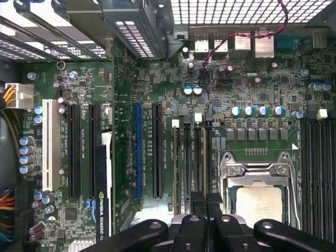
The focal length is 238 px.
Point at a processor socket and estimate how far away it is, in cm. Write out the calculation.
Location: (256, 198)
Opposite edges: (219, 189), (296, 189)
Apparent size = 296 - 219 = 77 px
Actual size ~ 7.4 cm
Distance = focal length * actual size / apparent size = 238 * 7.4 / 77 = 22.9 cm
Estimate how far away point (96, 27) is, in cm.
14.5
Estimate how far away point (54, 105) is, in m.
0.220
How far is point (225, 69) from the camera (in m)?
0.225
